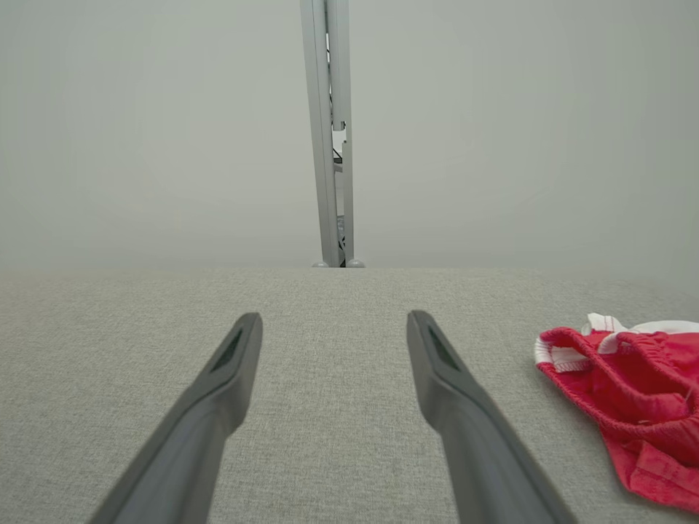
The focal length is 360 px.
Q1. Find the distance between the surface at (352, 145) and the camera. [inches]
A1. 25.8 in.

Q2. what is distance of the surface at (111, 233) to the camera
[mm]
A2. 726 mm.

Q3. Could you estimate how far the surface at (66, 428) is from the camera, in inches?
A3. 8.4 in.

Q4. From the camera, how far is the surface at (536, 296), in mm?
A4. 368 mm.

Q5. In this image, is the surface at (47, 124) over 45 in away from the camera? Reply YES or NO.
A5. NO.

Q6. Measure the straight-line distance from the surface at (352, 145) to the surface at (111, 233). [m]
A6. 0.531 m.

